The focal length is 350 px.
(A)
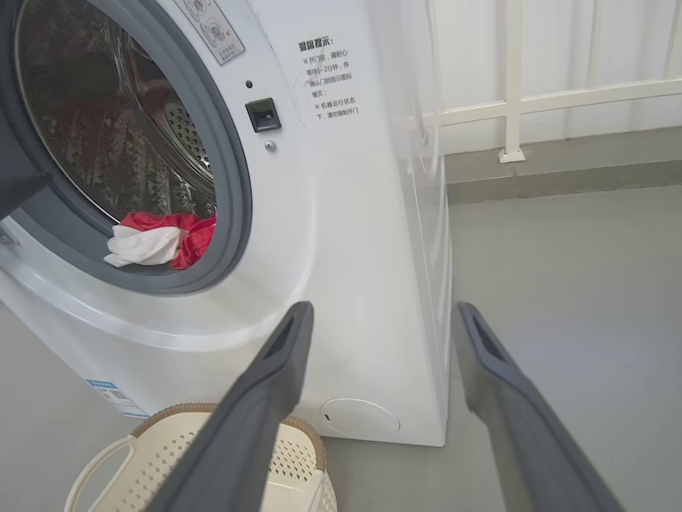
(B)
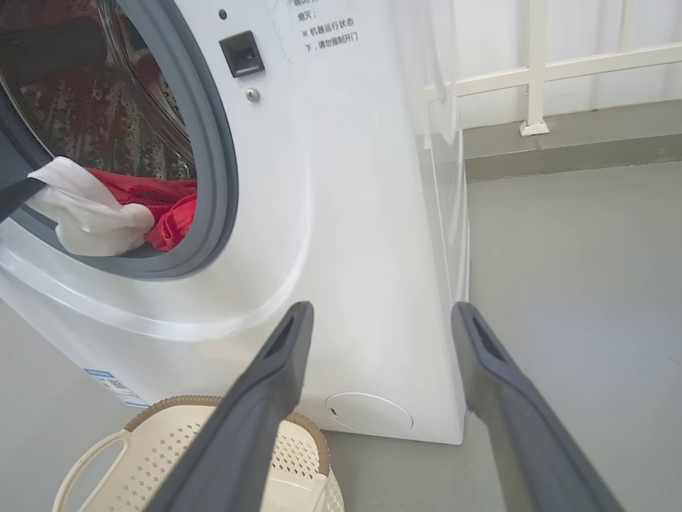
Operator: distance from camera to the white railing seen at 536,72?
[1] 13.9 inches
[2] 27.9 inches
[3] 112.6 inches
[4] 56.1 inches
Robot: 2
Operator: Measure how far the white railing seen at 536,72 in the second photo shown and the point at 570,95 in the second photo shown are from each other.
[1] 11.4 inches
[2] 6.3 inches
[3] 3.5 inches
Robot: 2
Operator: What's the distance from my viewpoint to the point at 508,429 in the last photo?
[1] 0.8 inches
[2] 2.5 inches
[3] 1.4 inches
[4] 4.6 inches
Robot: 2
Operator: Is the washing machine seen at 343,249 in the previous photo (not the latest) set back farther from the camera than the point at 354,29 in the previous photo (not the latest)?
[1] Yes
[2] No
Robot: 1
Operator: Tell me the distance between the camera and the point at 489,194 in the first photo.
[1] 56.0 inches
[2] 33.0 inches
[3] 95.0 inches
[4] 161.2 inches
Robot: 2
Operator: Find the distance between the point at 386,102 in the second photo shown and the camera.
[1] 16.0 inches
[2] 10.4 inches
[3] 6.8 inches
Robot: 3
